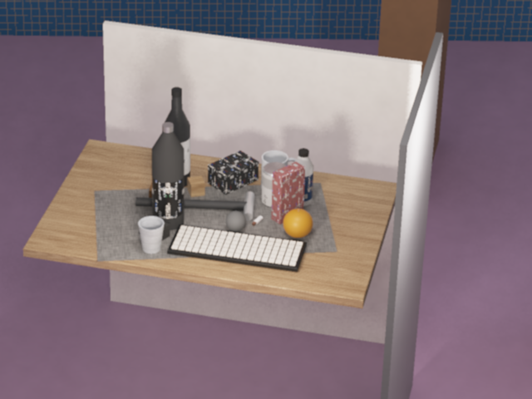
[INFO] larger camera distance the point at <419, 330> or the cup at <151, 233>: point at <419, 330>
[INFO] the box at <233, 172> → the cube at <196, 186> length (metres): 0.11
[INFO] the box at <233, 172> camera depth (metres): 5.14
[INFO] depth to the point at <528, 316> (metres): 5.95
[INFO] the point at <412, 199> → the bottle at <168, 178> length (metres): 0.66
